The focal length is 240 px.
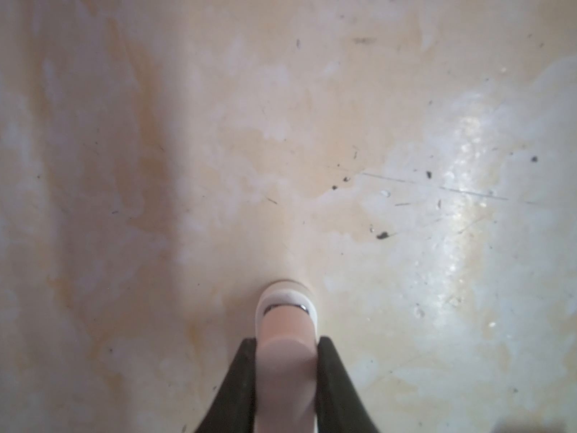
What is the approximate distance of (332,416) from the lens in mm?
63

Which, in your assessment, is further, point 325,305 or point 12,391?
point 12,391

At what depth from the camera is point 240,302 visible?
0.12m

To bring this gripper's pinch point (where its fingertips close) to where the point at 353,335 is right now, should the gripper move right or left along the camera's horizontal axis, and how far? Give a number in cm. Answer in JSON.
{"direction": "right", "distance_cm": 3.2}

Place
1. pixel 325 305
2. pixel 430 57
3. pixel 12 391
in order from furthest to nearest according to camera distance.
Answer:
pixel 12 391 > pixel 325 305 > pixel 430 57

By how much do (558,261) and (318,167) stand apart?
105mm

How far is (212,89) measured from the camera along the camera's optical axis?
99mm

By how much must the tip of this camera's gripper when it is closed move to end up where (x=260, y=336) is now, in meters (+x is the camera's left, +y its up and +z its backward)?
(0.009, 0.010, 0.007)

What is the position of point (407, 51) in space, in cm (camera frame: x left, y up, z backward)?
(-4.4, 5.7, -9.0)

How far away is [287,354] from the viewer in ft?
0.26

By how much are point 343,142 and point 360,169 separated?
0.01 m

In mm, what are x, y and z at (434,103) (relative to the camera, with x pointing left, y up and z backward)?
(-56, 40, -93)

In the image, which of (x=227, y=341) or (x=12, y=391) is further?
(x=12, y=391)

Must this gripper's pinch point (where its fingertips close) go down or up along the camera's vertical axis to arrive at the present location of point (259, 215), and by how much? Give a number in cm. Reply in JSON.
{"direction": "up", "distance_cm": 5.0}

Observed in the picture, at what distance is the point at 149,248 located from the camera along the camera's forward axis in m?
0.12

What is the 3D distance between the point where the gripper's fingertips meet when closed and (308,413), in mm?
19

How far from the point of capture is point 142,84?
3.99 inches

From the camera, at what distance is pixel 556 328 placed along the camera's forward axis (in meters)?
0.11

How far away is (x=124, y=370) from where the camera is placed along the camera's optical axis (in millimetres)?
133

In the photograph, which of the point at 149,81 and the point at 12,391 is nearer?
the point at 149,81

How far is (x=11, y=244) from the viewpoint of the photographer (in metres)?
0.12

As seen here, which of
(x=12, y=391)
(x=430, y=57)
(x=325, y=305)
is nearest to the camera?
(x=430, y=57)

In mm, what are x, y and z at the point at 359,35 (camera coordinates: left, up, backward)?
(-26, 63, -91)

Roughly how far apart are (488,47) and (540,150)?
1.64 inches

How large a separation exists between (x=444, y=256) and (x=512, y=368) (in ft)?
0.20

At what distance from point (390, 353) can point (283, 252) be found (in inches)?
2.67

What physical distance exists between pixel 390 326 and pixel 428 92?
0.309 ft
